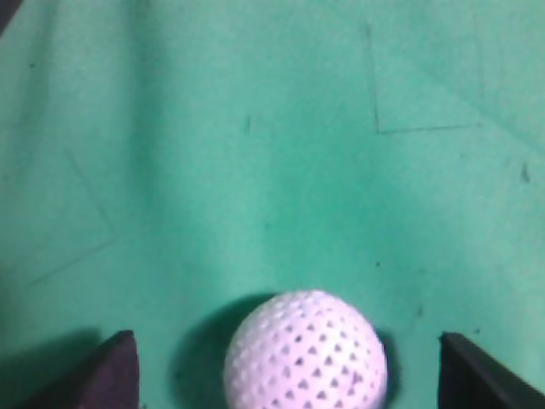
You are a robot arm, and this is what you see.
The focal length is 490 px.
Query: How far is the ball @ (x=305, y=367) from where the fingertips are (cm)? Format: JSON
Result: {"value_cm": 1.2}
